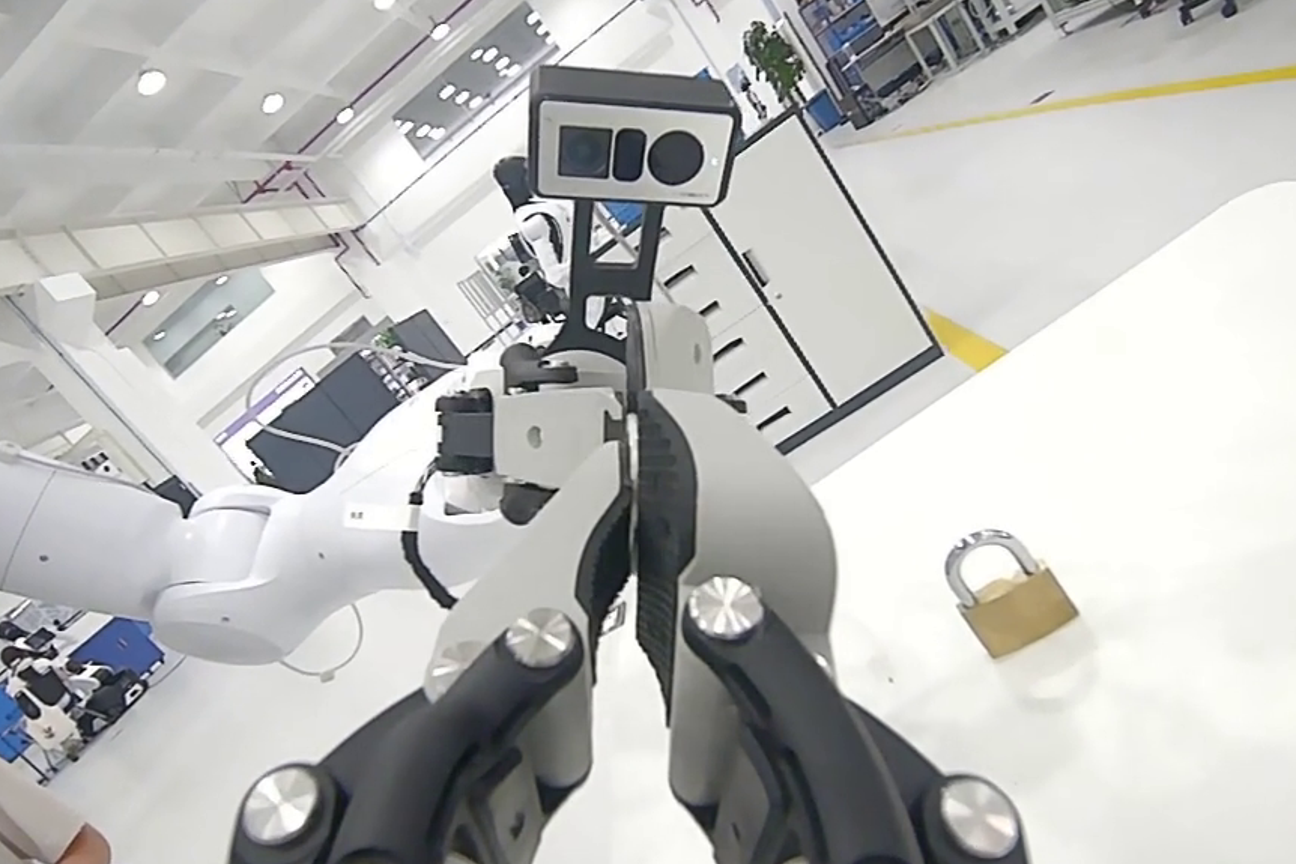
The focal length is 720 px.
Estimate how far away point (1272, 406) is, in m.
0.341
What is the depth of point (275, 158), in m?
5.909
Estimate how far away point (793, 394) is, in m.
2.215
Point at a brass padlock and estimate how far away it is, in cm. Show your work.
Pixel: (1008, 615)
Endpoints: (964, 617), (1040, 564)
Apparent size = √((1040 - 964)² + (617 - 564)²) = 93 px
True size ≈ 4.0 cm
Distance from the camera = focal length · true size / apparent size = 720 · 4.0 / 93 = 31.0 cm
